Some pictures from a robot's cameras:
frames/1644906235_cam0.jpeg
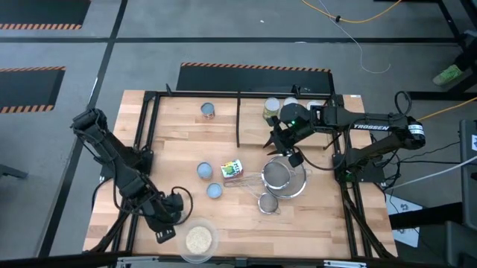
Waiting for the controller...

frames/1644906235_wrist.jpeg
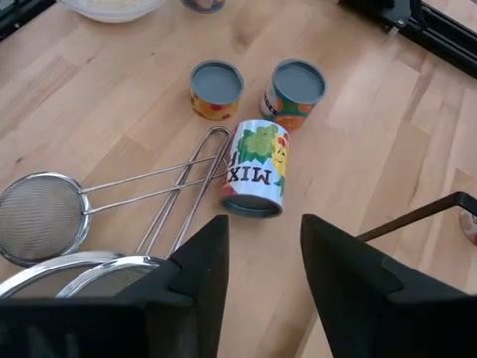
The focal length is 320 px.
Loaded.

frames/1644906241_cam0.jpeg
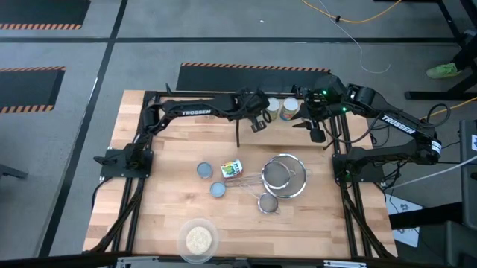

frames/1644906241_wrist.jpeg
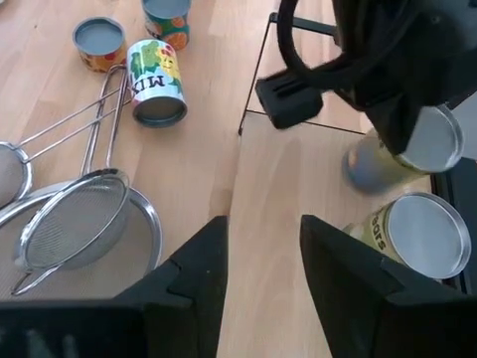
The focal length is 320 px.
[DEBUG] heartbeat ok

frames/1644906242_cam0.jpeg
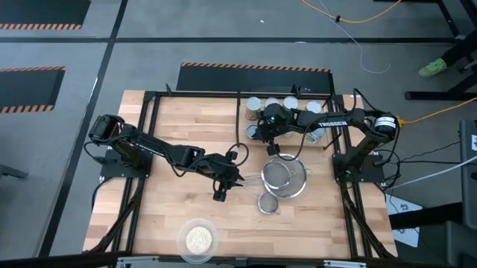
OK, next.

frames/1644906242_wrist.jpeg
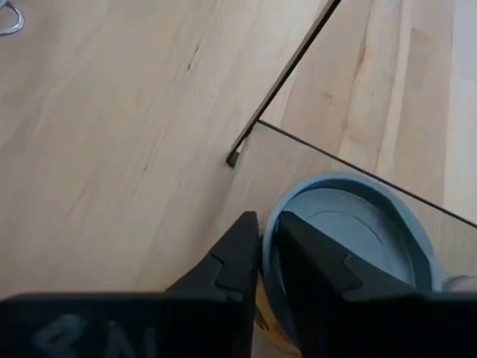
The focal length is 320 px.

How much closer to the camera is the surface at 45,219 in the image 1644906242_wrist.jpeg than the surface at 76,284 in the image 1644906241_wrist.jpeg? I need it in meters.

0.102 m

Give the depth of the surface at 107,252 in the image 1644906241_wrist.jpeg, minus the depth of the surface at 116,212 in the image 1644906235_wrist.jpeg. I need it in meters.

-0.045 m

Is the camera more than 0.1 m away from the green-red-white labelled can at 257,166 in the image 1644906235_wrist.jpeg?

Yep

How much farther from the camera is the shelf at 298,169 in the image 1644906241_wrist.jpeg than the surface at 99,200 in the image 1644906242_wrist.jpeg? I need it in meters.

0.187 m

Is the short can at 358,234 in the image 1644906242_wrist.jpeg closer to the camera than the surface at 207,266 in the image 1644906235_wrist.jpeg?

Nope

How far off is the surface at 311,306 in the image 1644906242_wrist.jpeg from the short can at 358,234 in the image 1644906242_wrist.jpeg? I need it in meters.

0.047 m

